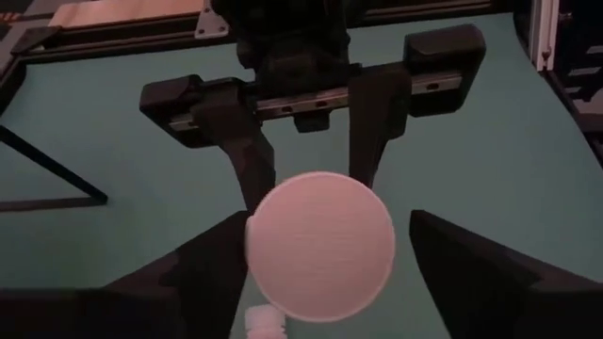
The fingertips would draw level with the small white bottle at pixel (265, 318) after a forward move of 8.2 centimeters.
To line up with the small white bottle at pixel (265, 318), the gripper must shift left.
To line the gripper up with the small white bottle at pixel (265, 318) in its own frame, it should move 4.0 centimeters to the left and 12.8 centimeters down.
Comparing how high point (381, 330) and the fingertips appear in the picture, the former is lower.
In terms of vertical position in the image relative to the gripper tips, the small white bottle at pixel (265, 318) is further down.
